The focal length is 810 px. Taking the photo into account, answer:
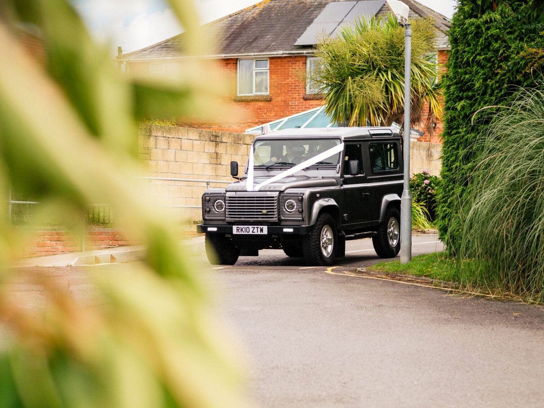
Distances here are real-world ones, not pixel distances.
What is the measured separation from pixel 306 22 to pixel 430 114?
9839mm

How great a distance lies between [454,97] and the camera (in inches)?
422

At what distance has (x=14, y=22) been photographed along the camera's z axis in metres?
0.40

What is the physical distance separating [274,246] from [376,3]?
2058cm

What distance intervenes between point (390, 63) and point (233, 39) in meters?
22.4

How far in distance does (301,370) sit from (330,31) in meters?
24.7

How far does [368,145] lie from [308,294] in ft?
18.4

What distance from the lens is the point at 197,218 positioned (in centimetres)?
124

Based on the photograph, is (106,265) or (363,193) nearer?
(106,265)

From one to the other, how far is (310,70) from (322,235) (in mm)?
13998

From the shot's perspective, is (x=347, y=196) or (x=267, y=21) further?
(x=267, y=21)

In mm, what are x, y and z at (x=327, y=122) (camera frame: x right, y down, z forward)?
(1634, -2395, 23942)

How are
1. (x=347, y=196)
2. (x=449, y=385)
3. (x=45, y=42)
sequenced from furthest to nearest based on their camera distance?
(x=347, y=196) → (x=449, y=385) → (x=45, y=42)

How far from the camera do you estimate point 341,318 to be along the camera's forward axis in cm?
757

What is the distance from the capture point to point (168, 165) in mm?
716

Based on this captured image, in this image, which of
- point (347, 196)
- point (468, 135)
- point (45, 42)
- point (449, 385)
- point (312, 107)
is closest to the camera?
point (45, 42)

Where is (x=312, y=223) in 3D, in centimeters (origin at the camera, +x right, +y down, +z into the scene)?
(61, 28, 1206)

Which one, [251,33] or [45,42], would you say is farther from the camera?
[251,33]

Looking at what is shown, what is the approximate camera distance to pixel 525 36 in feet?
33.1

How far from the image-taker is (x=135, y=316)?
1.31 ft

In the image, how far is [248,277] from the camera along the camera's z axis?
410 inches

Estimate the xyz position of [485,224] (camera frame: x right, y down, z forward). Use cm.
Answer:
(223, 22, 848)

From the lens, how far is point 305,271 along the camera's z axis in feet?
36.9
